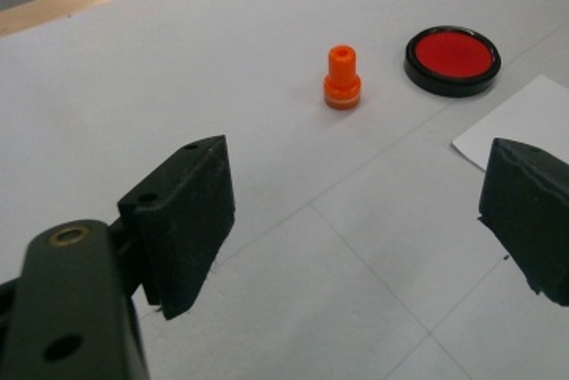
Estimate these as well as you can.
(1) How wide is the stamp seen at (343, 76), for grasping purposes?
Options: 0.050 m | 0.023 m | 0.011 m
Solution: 0.023 m
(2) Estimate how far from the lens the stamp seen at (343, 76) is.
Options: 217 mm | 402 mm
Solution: 217 mm
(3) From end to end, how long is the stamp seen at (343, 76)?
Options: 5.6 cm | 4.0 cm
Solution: 4.0 cm
